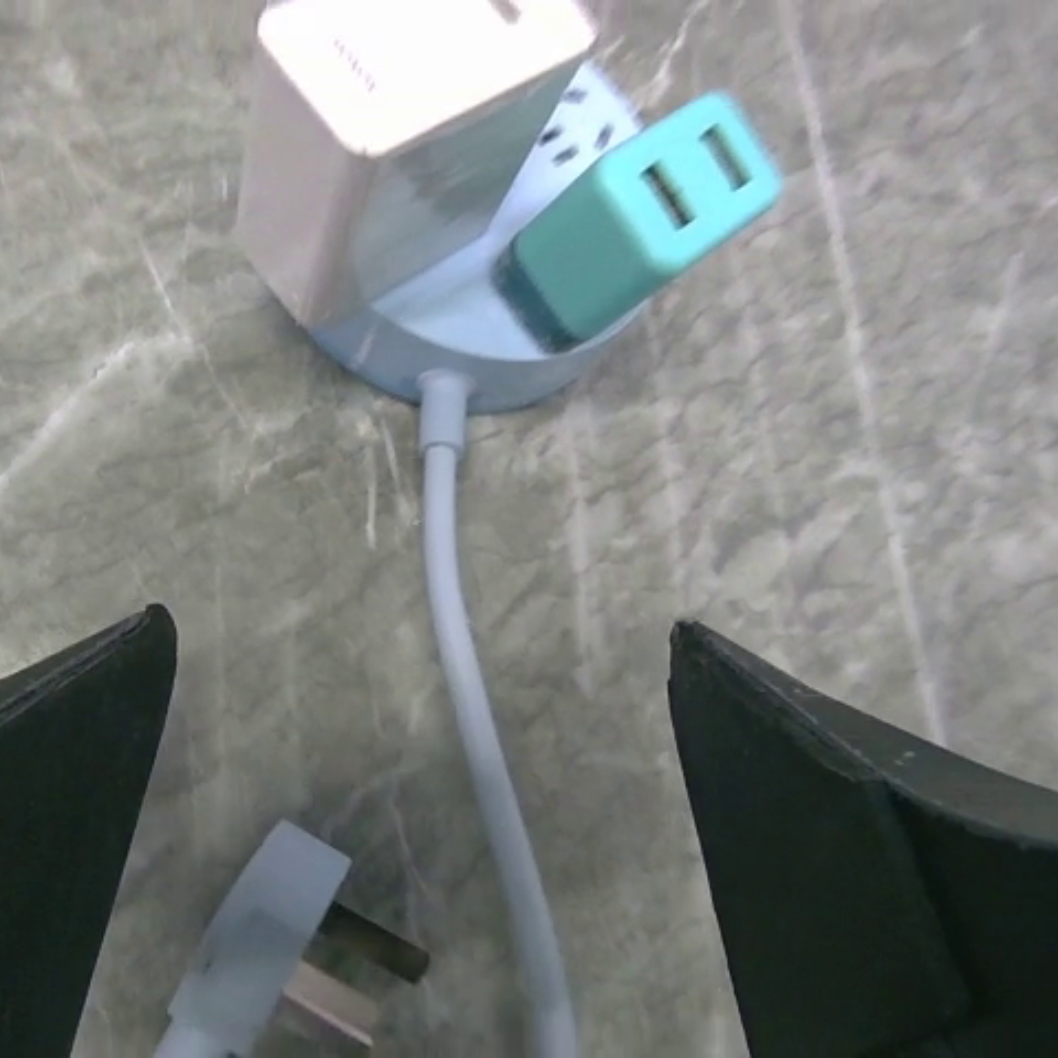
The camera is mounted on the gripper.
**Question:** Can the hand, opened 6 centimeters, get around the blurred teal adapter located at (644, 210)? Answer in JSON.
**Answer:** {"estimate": true}

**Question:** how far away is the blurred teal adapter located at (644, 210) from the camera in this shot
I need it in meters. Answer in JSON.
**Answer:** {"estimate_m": 0.154}

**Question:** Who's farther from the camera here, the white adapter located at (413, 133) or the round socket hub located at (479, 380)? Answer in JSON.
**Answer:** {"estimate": "round socket hub"}

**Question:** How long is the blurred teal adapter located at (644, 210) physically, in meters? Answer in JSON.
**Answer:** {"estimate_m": 0.053}

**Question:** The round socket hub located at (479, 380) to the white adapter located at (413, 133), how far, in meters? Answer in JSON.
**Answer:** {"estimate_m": 0.074}

